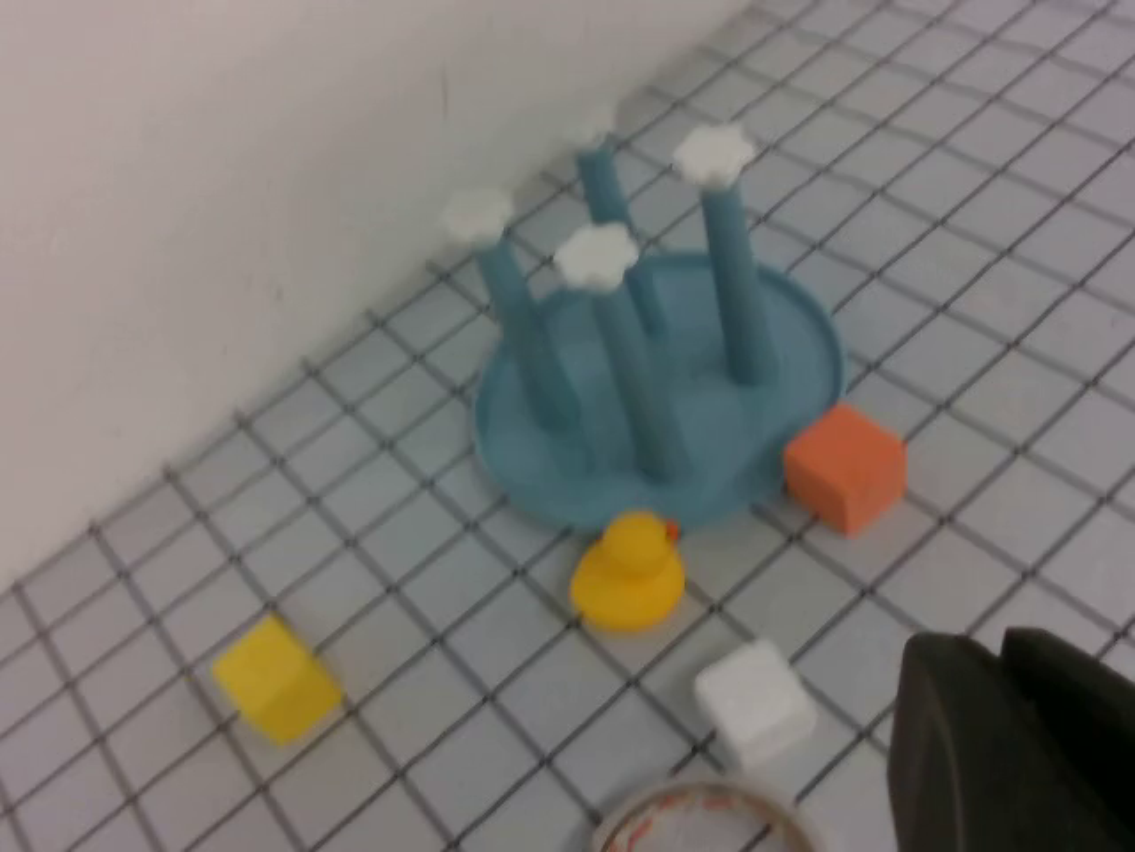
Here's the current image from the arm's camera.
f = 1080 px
Prompt: After rotating the frame by 180°, which direction from the yellow duck, left or right, would you look to find the yellow cube seen at (270, 675)?
Response: right

Prompt: To slide the yellow cube seen at (270, 675) away from the yellow duck, which way should I push it, left or right, from the camera's view?
Response: left

